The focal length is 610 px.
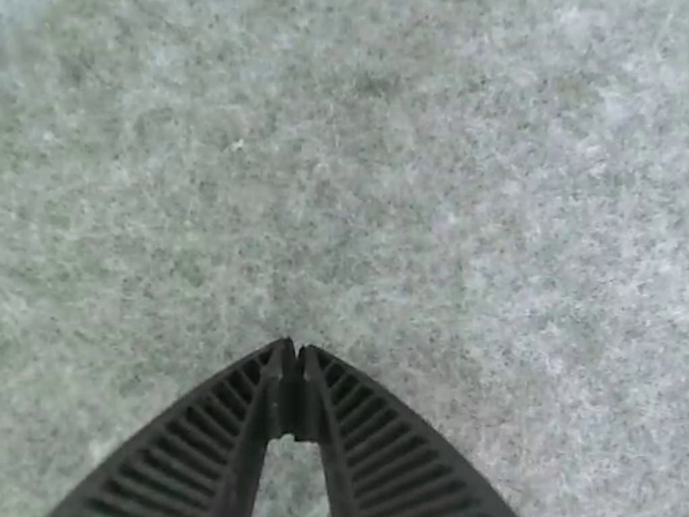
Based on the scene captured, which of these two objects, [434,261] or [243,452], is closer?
[243,452]

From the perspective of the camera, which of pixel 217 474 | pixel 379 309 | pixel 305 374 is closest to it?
pixel 217 474

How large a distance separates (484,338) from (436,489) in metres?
0.062

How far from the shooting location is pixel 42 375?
0.126 metres

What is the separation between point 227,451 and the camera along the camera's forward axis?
0.098m

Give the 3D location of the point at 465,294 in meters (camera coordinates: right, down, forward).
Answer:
(0.029, 0.009, 0.144)

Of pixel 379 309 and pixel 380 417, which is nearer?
pixel 380 417

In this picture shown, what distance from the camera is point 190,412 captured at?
0.104 metres

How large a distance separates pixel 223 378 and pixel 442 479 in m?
0.045

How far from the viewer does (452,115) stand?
0.482ft

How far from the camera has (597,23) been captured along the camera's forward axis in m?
0.156

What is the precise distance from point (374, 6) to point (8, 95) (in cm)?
8.4

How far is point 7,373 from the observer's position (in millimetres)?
125

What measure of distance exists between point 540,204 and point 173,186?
8.7cm

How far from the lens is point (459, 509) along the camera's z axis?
8.4 cm

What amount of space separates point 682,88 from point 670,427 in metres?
0.085

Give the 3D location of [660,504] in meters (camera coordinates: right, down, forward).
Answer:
(0.075, 0.059, 0.146)

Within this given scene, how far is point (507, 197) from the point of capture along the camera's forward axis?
5.81 inches

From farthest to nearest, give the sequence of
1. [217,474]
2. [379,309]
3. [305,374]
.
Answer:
[379,309], [305,374], [217,474]

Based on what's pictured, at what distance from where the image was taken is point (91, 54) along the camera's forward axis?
134 millimetres

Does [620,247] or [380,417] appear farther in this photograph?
[620,247]

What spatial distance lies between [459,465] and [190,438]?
43mm

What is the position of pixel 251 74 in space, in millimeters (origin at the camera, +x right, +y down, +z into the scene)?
(-21, -42, 139)
